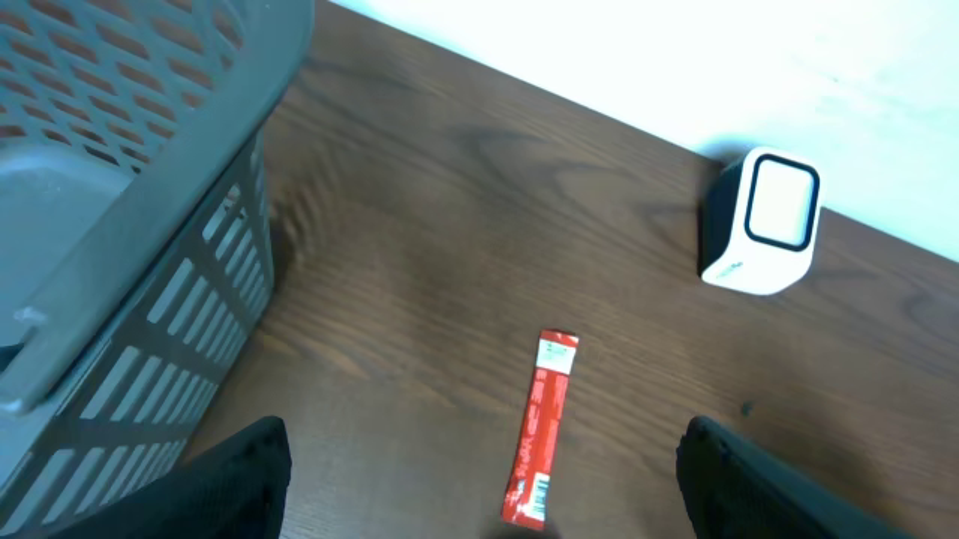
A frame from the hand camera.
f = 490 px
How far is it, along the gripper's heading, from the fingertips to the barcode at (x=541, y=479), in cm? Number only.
20.3
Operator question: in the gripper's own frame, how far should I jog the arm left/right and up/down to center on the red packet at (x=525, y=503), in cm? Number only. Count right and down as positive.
[3.3, 25.9]
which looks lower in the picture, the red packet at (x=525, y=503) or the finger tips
the red packet at (x=525, y=503)
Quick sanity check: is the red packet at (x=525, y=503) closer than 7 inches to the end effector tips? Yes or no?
no
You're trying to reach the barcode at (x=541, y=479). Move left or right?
right
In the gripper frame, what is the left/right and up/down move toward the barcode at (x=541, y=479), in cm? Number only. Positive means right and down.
[4.7, 24.9]
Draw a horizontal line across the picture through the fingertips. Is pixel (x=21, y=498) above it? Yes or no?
no
